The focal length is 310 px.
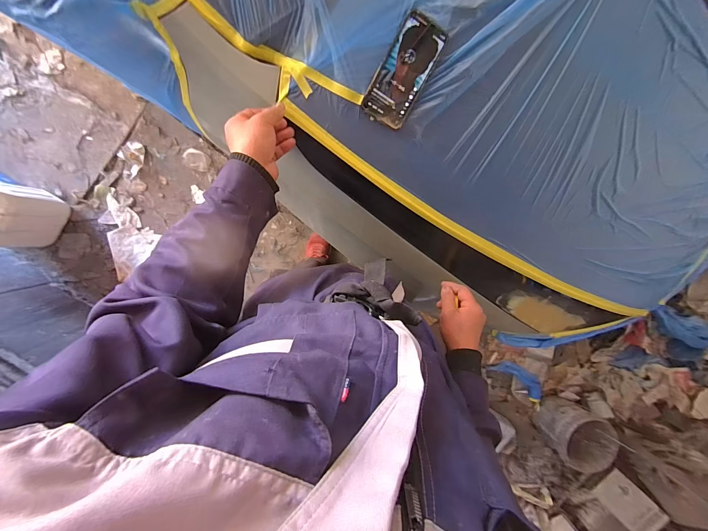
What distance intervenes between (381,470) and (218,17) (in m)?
0.603

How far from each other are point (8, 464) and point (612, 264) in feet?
3.138

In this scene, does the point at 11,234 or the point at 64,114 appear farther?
the point at 64,114

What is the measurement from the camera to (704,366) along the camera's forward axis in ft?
4.906

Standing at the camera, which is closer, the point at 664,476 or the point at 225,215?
the point at 225,215

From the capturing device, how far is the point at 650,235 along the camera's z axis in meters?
0.703

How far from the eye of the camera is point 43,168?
1376mm

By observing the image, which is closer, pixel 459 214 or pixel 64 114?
pixel 459 214

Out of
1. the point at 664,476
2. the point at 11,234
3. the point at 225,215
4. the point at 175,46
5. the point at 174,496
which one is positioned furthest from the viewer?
the point at 664,476

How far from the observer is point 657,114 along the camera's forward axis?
0.592 meters

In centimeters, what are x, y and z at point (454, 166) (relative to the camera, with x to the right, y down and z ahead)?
(18.3, -18.1, 56.9)

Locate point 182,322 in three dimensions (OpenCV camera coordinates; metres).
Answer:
(-0.157, 0.052, 0.284)

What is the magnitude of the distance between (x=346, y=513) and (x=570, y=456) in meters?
1.816

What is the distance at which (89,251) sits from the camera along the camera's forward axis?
4.741 feet

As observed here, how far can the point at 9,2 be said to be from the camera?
41.2 cm

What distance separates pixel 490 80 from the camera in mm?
530

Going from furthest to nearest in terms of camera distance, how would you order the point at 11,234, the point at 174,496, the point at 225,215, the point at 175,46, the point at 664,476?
the point at 664,476 → the point at 11,234 → the point at 175,46 → the point at 225,215 → the point at 174,496

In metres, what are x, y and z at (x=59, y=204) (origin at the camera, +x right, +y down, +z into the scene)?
(-1.267, -0.262, 1.340)

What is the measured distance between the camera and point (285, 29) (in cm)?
48.3

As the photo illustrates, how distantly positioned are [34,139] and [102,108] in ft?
1.070

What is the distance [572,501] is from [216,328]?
2.001m

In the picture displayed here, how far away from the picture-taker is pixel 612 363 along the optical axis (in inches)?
60.99

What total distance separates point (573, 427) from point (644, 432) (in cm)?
44.1
